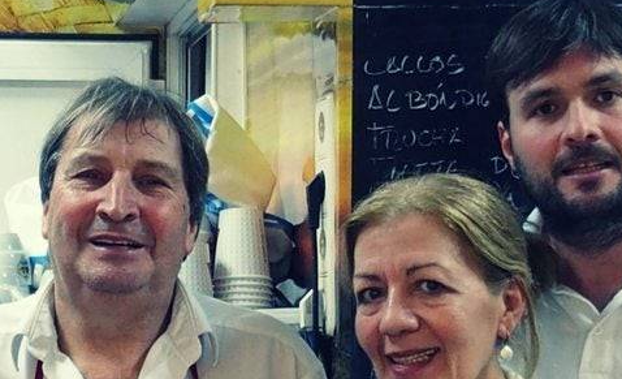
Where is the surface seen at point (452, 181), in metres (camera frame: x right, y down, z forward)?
(0.19, -0.01, 2.10)

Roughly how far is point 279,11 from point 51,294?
550 mm

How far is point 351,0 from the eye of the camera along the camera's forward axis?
92.6 inches

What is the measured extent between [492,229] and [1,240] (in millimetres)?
1408

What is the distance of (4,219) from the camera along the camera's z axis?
3.97 meters

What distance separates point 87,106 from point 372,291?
0.50m

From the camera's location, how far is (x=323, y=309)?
7.99 ft

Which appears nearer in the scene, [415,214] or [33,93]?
[415,214]

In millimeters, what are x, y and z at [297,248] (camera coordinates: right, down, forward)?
(-24, 101, 2647)

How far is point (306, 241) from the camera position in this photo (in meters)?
2.60

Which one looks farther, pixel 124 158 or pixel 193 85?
pixel 193 85

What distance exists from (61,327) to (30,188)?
3.77 feet

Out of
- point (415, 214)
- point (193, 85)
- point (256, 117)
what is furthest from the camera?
point (193, 85)

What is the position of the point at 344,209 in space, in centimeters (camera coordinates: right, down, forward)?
(5, 3, 234)

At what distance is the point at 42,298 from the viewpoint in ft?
7.38

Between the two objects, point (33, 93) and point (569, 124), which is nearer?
point (569, 124)

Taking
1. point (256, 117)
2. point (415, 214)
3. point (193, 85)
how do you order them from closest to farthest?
1. point (415, 214)
2. point (256, 117)
3. point (193, 85)

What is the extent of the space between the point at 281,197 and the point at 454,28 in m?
0.49

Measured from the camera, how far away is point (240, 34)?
9.12ft

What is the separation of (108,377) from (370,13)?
68cm

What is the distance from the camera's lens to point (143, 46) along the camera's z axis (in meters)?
3.84

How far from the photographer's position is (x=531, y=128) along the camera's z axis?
223 cm

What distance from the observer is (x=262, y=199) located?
8.80 ft
